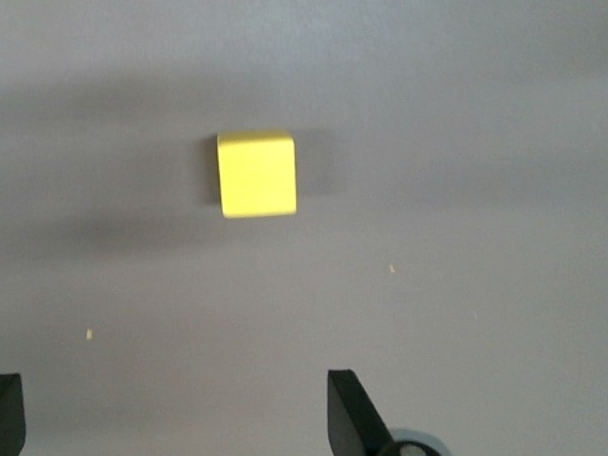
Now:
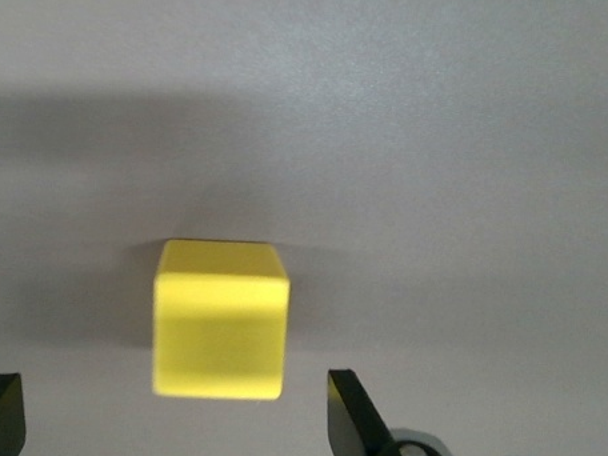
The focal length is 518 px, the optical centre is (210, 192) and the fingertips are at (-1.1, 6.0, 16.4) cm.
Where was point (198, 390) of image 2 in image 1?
[248, 211]
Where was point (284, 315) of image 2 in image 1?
[293, 159]
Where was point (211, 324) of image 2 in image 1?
[251, 169]
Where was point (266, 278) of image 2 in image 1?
[279, 139]
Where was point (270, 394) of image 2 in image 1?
[290, 209]
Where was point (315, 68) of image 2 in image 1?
[298, 15]
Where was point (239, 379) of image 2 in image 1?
[271, 202]
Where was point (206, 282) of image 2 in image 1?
[245, 144]
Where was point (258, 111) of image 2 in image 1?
[265, 45]
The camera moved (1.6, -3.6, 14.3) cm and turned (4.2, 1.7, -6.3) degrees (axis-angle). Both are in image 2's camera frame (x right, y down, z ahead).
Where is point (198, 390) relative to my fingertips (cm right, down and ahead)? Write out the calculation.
Match in image 1: (248, 211)
Lens distortion: small
Without the rotation = (248, 211) rotated by (-4.2, -1.7, 6.3) degrees = (228, 252)
Shift in y = 252 - 390 = -138 px
Pixels from centre = 252 - 192 = 60 px
Depth = (focal length × move down - pixels from centre × move ahead) / shift = (518 × (-3.6) - 60 × 14.3) / (-138) = (-1864.8 - 858) / (-138) = -2722.8 / (-138) = 19.7 cm
Right of the camera = (x - centre x) × depth / focal length = (198 - 210) × 19.7 / 518 = -0.5 cm
Down from the camera = (y - centre y) × depth / focal length = (390 - 192) × 19.7 / 518 = 7.5 cm
Offset = (right, down, depth) - fingertips = (-0.5, 7.5, 19.7) - (-1.1, 6.0, 16.4) = (0.6, 1.5, 3.3) cm
Between the fingers? no
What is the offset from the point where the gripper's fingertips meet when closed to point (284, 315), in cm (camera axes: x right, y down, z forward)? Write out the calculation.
Match in image 1: (293, 159)
Lens distortion: small
Without the rotation = (293, 159) rotated by (-4.2, -1.7, 6.3) degrees = (278, 205)
Shift in y = 205 - 315 = -110 px
Pixels from centre = 205 - 192 = 13 px
Depth = (focal length × move down - pixels from centre × move ahead) / shift = (518 × (-3.6) - 13 × 14.3) / (-110) = (-1864.8 - 185.9) / (-110) = -2050.7 / (-110) = 18.6 cm
Right of the camera = (x - centre x) × depth / focal length = (284 - 210) × 18.6 / 518 = 2.7 cm
Down from the camera = (y - centre y) × depth / focal length = (315 - 192) × 18.6 / 518 = 4.4 cm
Offset = (right, down, depth) - fingertips = (2.7, 4.4, 18.6) - (-1.1, 6.0, 16.4) = (3.8, -1.6, 2.2) cm
Between the fingers? no
